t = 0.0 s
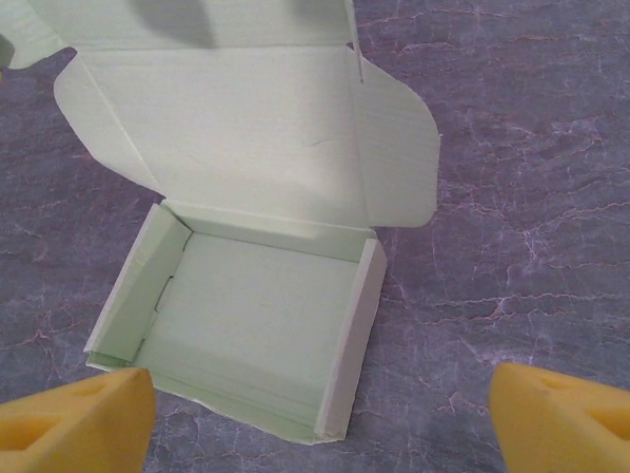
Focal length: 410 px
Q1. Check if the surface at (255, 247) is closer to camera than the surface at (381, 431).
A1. Nope

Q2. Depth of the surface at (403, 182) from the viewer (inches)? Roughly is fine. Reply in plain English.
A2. As far as I can tell, the surface at (403, 182) is 7 inches from the camera.

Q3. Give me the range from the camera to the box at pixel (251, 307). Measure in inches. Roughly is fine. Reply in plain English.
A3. The camera sees the box at pixel (251, 307) at a depth of 10 inches.

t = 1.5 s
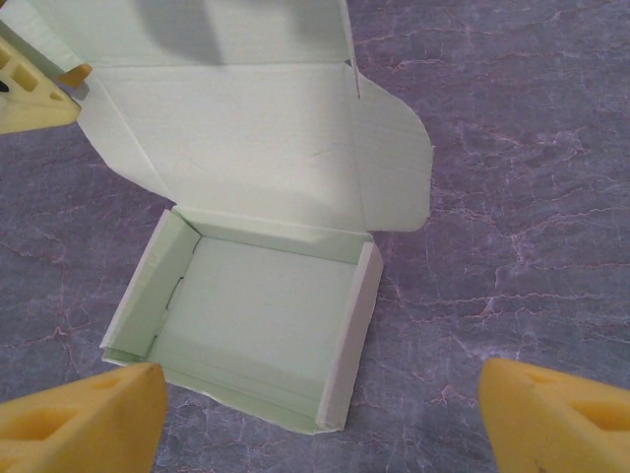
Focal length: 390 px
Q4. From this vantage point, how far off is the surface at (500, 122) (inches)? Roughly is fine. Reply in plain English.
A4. The surface at (500, 122) has a depth from the camera of 11 inches.

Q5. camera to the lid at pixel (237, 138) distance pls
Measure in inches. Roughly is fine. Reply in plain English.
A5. Looking through the camera, the lid at pixel (237, 138) is about 7 inches away.

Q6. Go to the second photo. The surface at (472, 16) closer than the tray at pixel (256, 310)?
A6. Nope

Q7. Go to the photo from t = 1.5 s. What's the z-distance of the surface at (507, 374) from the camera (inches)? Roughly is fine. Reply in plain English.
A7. The camera sees the surface at (507, 374) at a depth of 3 inches.

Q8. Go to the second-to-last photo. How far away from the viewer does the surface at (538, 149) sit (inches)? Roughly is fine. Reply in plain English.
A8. The z-distance from the camera to the surface at (538, 149) is 10 inches.

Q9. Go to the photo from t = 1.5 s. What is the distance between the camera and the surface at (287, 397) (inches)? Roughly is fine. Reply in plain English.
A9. The camera sees the surface at (287, 397) at a depth of 9 inches.

